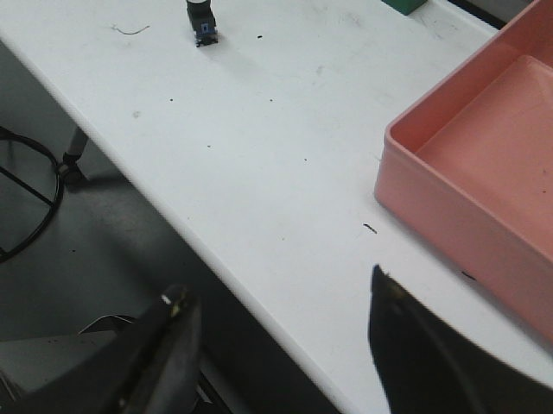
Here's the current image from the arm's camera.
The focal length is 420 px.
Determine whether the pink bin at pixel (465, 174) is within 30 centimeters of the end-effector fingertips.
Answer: no
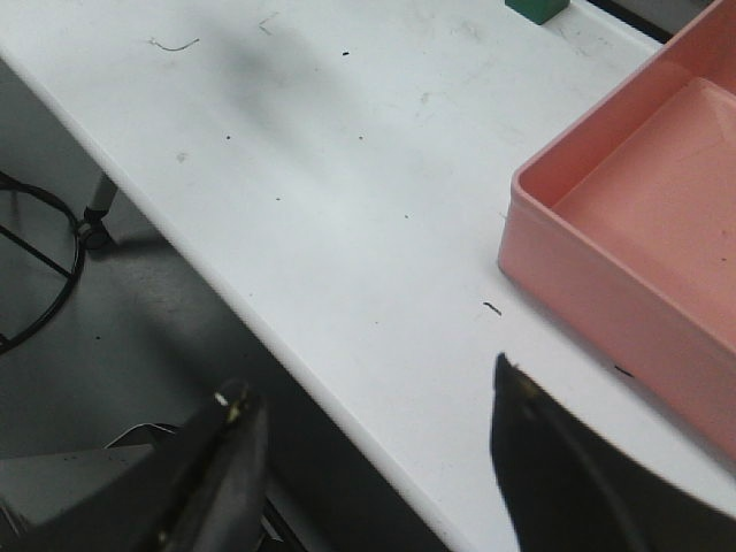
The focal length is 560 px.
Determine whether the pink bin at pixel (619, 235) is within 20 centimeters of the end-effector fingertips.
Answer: no
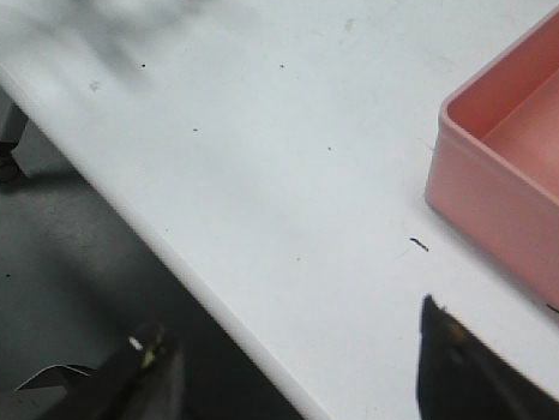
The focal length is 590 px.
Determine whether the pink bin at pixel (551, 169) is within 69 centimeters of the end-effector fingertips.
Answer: yes
